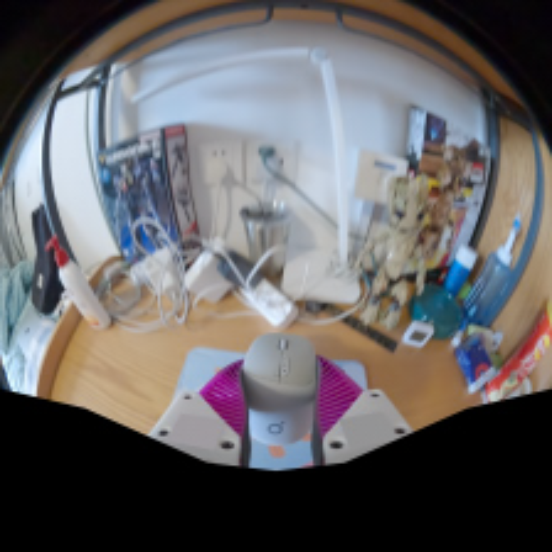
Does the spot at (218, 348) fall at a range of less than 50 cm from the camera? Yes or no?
Yes.

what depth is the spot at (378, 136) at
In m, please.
Roughly 0.290 m.

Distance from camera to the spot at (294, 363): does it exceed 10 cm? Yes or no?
Yes.

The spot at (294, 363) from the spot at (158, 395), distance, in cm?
Roughly 23.1 cm.

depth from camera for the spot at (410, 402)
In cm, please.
Roughly 21.8 cm.

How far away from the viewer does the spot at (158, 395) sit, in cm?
Roughly 23.1 cm.

